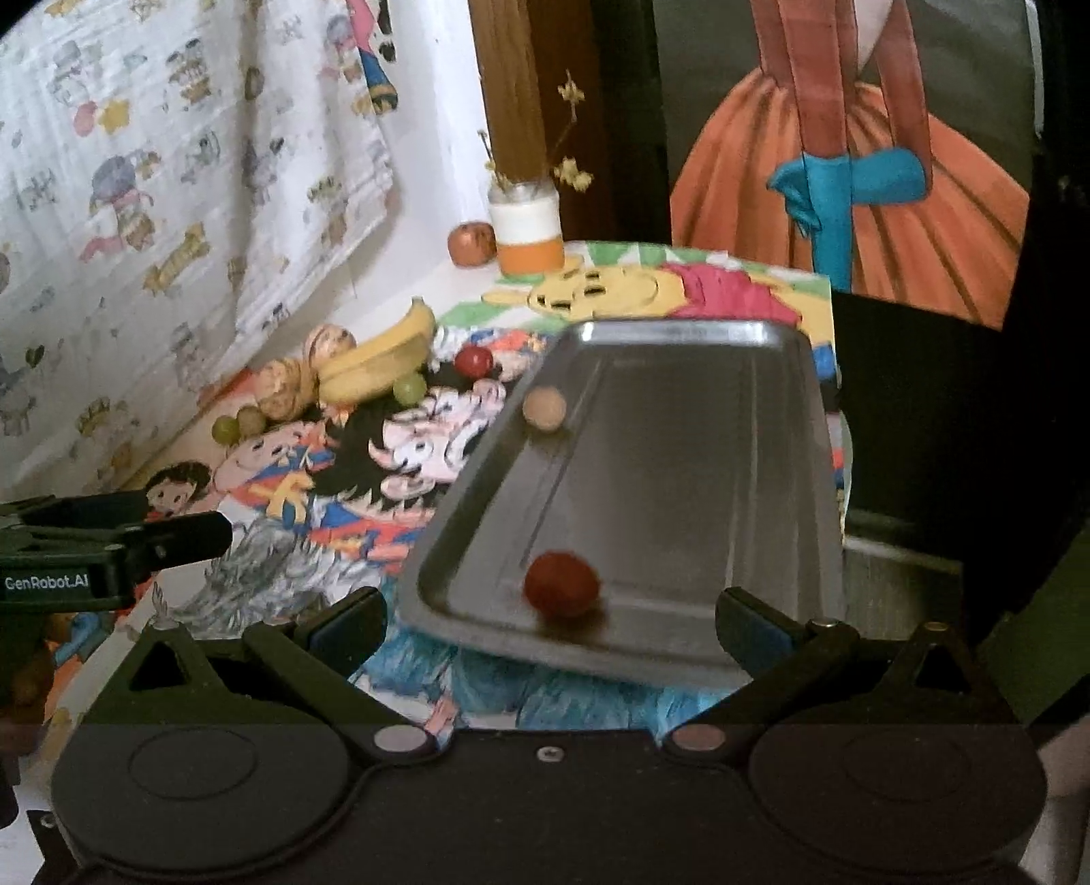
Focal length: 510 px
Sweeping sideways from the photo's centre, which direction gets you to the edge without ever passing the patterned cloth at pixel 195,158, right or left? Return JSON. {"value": "right"}
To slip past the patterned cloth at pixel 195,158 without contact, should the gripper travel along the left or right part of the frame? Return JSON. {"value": "right"}
